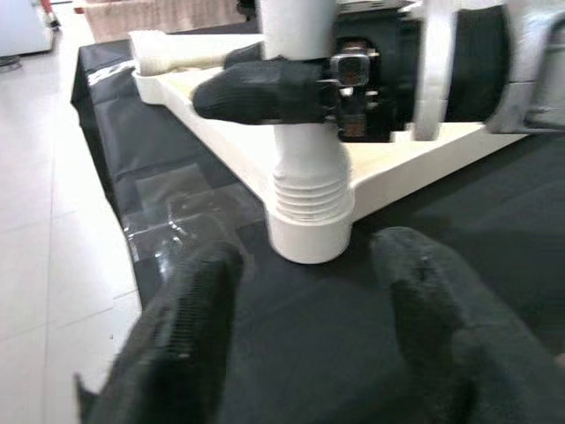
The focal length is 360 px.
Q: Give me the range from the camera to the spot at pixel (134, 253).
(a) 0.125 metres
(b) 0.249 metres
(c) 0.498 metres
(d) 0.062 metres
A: b
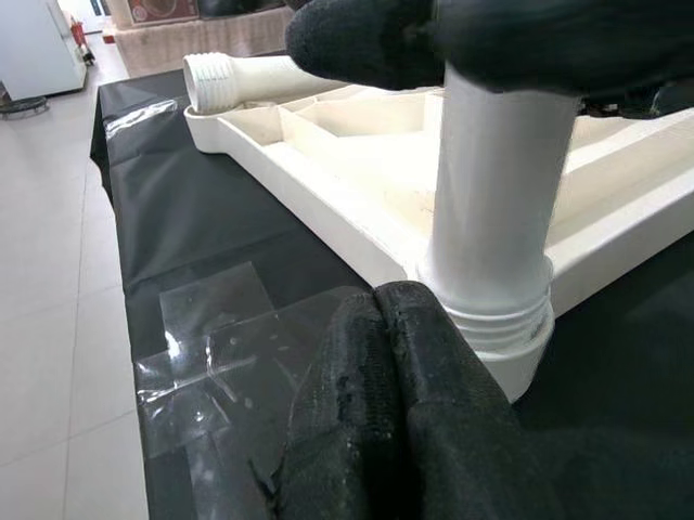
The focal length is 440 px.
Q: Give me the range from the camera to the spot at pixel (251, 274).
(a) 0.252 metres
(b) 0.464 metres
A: a
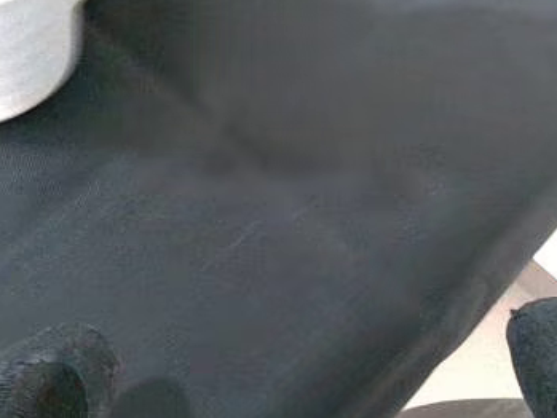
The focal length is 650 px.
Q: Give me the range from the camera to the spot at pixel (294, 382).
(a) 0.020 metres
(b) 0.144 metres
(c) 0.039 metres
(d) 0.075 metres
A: b
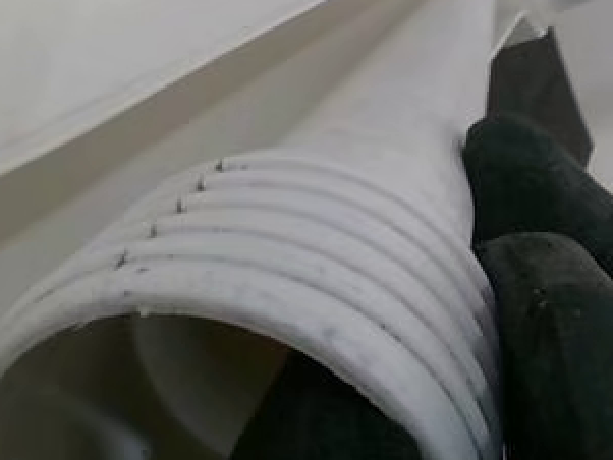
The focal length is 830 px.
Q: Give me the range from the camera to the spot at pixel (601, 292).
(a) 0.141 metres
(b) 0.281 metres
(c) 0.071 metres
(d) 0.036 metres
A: c
